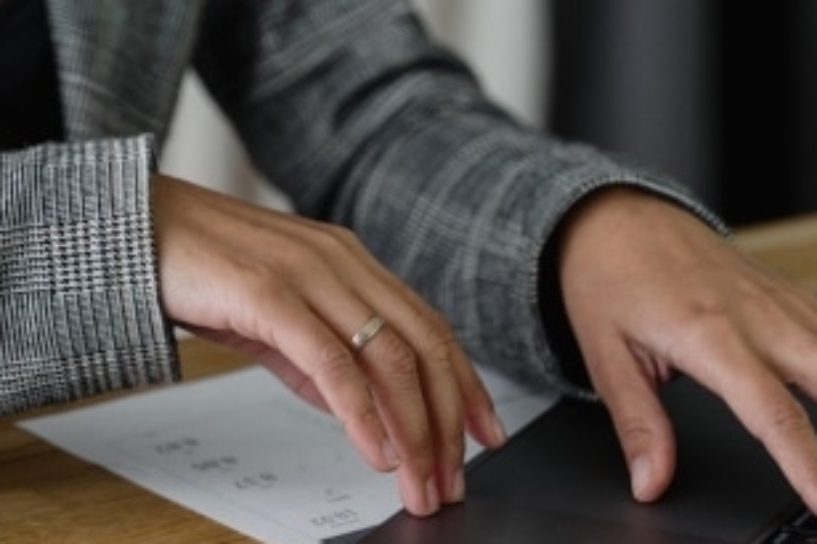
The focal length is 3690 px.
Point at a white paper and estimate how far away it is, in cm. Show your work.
Position in the image: (250, 457)
Opposite edges: (22, 425), (531, 420)
Apparent size = √((531 - 22)² + (425 - 420)²) = 509 px
Physical size ≈ 18.8 cm
Distance = focal length × physical size / apparent size = 3690 × 18.8 / 509 = 136.3 cm
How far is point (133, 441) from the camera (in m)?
1.377
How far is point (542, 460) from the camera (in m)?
1.304
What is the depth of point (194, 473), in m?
1.341
